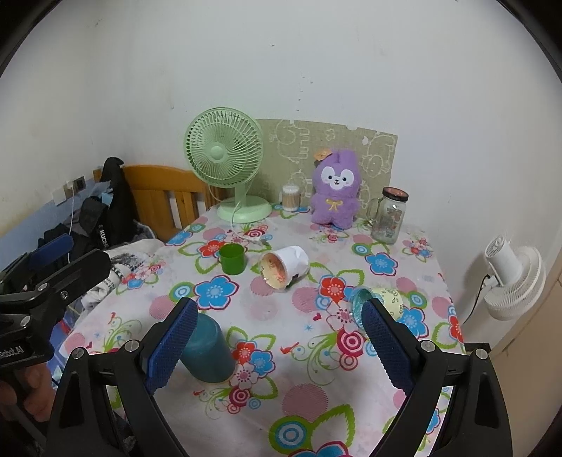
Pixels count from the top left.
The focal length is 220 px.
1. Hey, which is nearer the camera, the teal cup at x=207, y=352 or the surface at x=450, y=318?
The teal cup at x=207, y=352
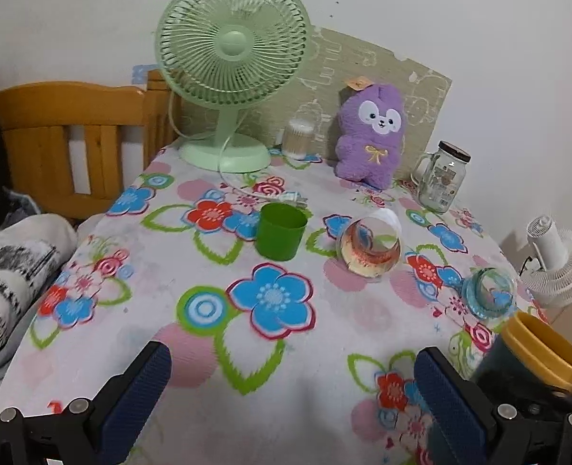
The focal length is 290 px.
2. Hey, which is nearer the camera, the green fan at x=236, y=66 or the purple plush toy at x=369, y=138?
The green fan
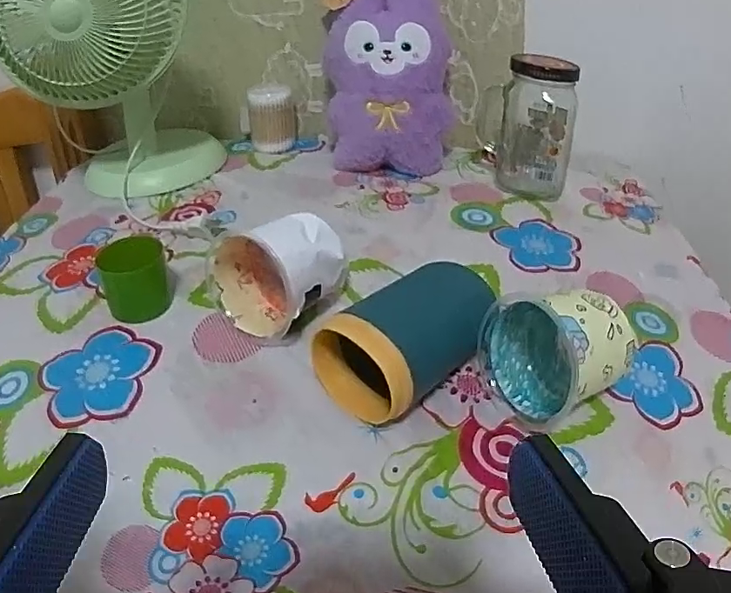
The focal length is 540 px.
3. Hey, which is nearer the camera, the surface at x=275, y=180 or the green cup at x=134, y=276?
The green cup at x=134, y=276
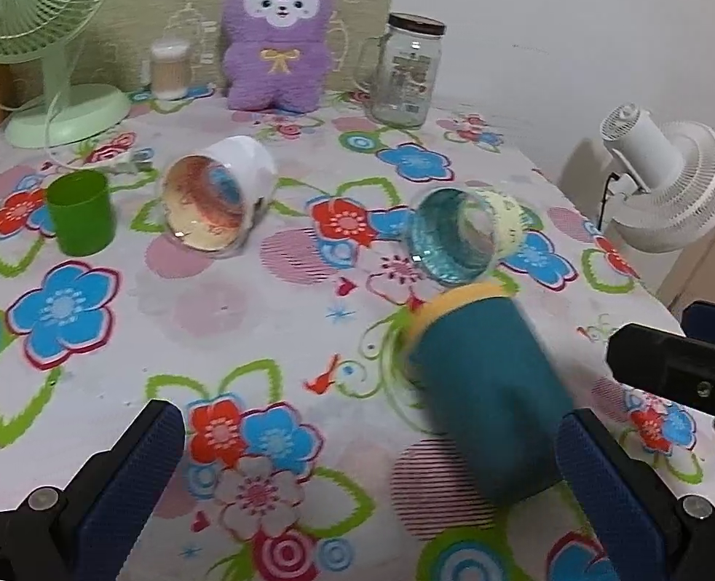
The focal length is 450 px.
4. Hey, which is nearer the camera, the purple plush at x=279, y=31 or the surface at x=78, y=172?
The surface at x=78, y=172
